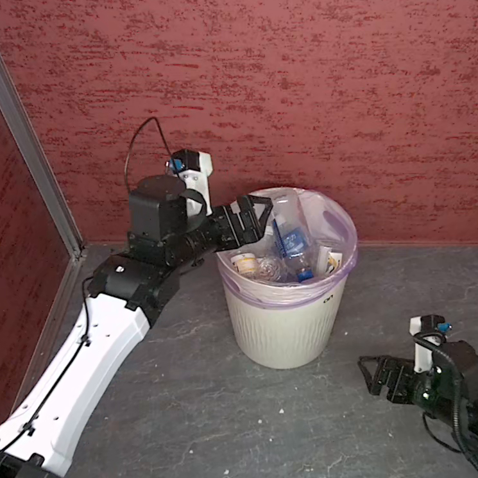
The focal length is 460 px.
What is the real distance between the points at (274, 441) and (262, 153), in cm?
62.1
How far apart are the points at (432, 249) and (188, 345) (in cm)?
67.9
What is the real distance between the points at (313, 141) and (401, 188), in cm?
25.6
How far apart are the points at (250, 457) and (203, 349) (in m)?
0.27
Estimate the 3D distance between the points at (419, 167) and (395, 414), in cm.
55.7
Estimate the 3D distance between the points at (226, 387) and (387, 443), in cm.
34.5
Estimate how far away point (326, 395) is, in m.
0.97
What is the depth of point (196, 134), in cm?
101.1
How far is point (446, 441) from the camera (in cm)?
91.2
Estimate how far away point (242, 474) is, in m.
0.87
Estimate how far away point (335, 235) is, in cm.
92.3
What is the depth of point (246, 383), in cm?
99.1
